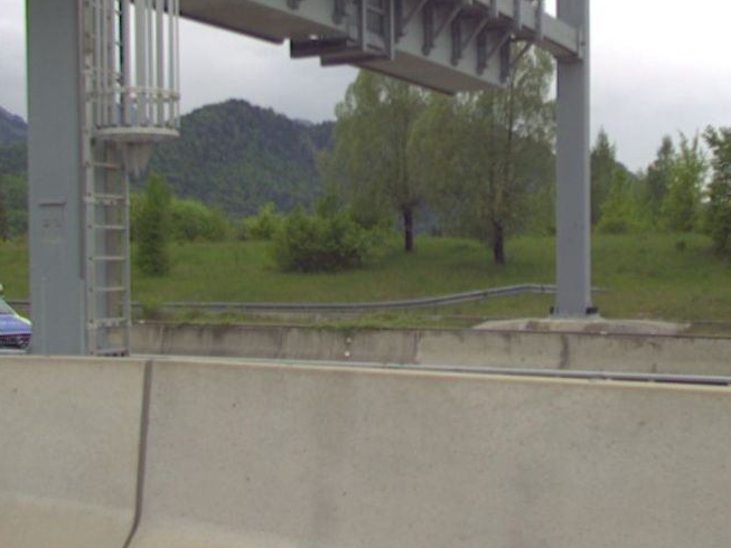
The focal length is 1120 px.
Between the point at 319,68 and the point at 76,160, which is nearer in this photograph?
the point at 76,160

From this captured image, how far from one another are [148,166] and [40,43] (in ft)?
4.78

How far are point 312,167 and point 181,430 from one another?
54.8 m

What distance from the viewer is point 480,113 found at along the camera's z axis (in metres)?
50.1

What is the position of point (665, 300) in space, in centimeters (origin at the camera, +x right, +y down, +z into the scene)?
(1136, 96, 4171)

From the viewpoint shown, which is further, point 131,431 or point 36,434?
point 36,434

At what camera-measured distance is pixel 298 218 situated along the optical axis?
5655 cm

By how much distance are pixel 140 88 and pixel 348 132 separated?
1975 inches

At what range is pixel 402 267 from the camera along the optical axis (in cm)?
5627

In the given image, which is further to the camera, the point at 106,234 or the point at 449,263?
the point at 449,263

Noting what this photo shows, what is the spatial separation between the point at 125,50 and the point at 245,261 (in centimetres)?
5248

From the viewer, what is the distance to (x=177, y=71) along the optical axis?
397 inches

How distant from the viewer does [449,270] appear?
175ft

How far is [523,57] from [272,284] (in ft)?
113

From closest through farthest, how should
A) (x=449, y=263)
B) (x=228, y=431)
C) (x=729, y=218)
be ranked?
1. (x=228, y=431)
2. (x=729, y=218)
3. (x=449, y=263)

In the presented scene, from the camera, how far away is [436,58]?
18.8 metres

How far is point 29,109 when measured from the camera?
10496mm

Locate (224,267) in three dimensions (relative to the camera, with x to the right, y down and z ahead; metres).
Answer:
(-7.69, -0.30, 61.78)

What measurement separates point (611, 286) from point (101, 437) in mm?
43700

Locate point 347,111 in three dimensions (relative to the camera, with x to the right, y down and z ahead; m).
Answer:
(-0.92, -8.51, 60.18)

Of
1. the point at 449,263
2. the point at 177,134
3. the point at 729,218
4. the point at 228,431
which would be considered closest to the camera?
the point at 228,431

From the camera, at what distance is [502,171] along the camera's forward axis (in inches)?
1957

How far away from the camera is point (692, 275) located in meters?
49.6
